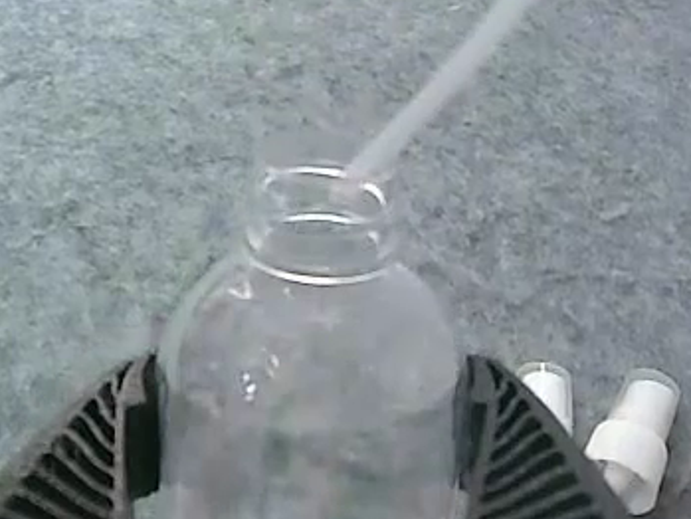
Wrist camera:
the camera and the bottle at (313, 325) more than 6 centimeters apart?
Answer: yes
the camera and point (163, 74) more than 55 centimeters apart?
Answer: no
the camera and point (216, 232) more than 70 centimeters apart?
Answer: no
